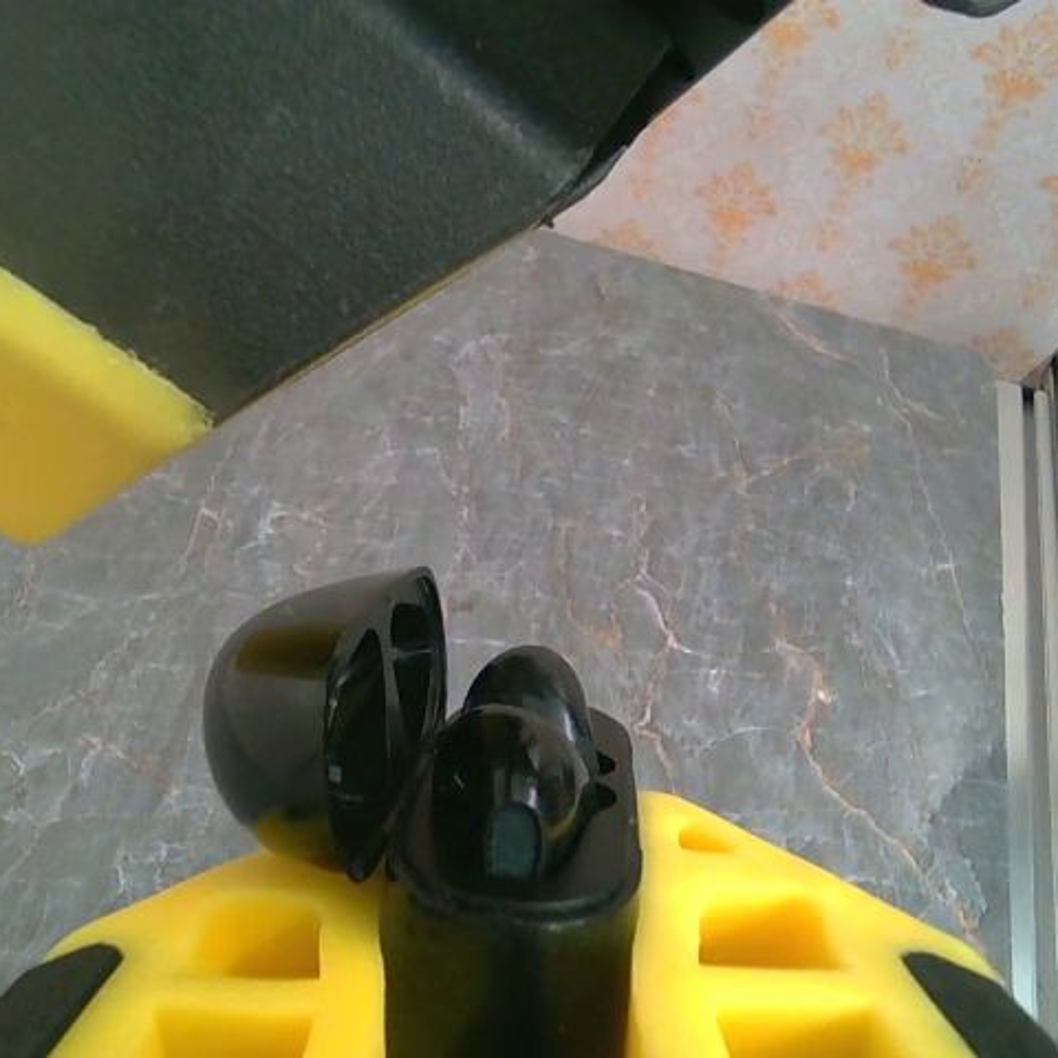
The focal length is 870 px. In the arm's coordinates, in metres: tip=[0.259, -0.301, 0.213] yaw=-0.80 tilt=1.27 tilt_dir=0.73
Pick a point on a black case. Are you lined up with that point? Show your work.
Black case: at (510, 959)
Where the gripper would land if it went straight down: (505, 851)
Offset right in the picture ≈ -0.003 m
Offset up in the picture ≈ -0.021 m
Picture right, in the arm's axes = (cos(yaw), sin(yaw)) = (cos(-0.80), sin(-0.80)) = (0.697, -0.717)
Picture up, in the arm's axes = (-sin(yaw), cos(yaw)) = (0.717, 0.697)
Move = offset right × picture right + offset up × picture up = -0.003 × (0.697, -0.717) + (-0.021) × (0.717, 0.697) = (-0.017, -0.012) m
Goal = tip + move = (0.259, -0.301) + (-0.017, -0.012) = (0.242, -0.313) m
Distance to move = √((-0.017)² + (-0.012)²) = 0.021 m
Lined up (within 0.02 m)? 0.021 ≥ 0.02, so no
